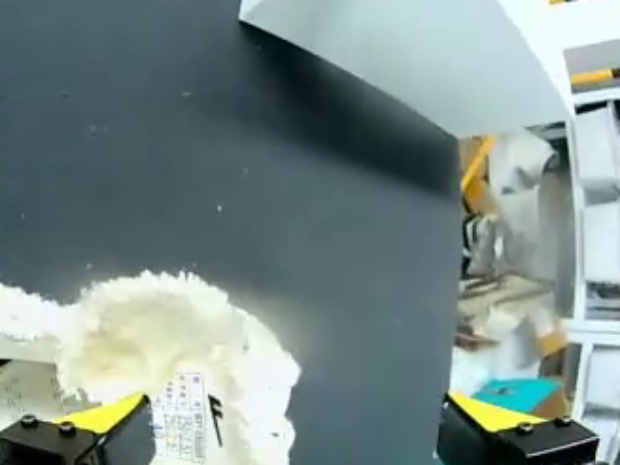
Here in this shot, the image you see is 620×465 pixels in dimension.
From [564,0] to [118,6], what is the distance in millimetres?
1297

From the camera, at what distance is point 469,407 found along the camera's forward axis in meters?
0.093

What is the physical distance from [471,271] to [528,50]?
4.660 ft

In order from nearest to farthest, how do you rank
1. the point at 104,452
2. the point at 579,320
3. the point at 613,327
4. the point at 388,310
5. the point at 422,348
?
1. the point at 104,452
2. the point at 388,310
3. the point at 422,348
4. the point at 613,327
5. the point at 579,320

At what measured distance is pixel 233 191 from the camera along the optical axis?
0.763 feet

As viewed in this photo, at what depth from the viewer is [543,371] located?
1628 mm

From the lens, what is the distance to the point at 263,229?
0.808 ft

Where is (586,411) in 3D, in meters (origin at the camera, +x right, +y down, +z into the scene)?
(1.350, 0.828, 1.441)

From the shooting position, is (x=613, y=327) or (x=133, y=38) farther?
(x=613, y=327)

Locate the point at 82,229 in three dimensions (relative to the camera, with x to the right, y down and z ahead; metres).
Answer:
(-0.111, -0.003, 0.173)

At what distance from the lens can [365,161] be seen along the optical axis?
12.41 inches

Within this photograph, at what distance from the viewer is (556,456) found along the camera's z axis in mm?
61

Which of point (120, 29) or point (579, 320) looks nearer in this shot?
point (120, 29)

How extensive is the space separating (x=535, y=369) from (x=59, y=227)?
2.016m

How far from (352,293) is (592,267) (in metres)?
1.840

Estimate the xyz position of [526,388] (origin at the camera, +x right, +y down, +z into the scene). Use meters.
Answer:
(0.898, 0.623, 1.377)

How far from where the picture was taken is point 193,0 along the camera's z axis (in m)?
0.217

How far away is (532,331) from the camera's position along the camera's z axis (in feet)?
5.278

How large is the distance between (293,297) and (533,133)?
228.0cm

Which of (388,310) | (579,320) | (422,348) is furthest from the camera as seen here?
(579,320)

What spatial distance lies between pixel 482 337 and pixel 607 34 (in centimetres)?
156.8

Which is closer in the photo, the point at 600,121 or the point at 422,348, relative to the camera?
the point at 422,348

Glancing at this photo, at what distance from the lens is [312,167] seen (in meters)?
0.277
